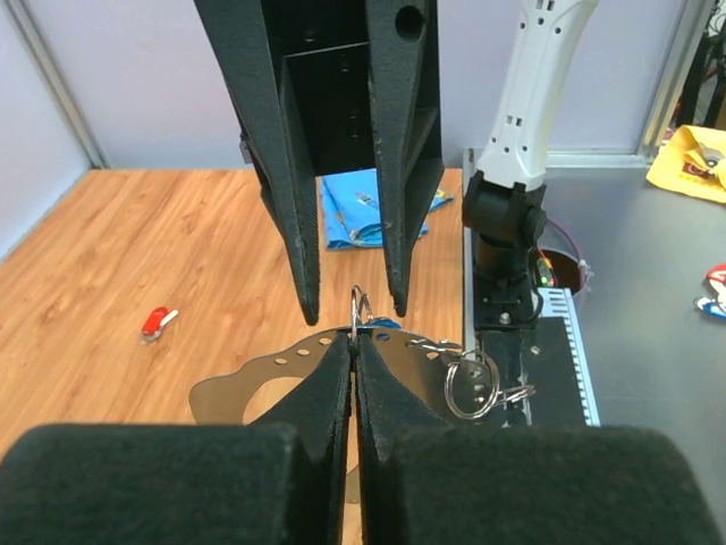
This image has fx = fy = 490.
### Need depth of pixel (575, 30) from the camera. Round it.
Roughly 44 centimeters.

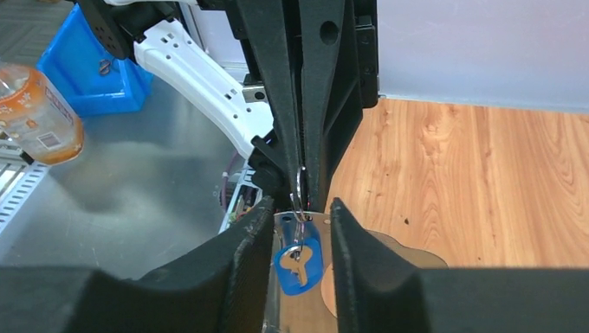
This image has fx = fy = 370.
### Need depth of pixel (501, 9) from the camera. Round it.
Roughly 57 centimeters.

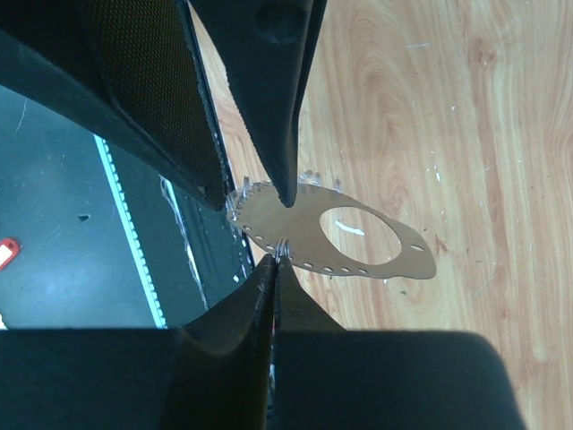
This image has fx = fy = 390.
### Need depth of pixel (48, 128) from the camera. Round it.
Roughly 41 centimeters.

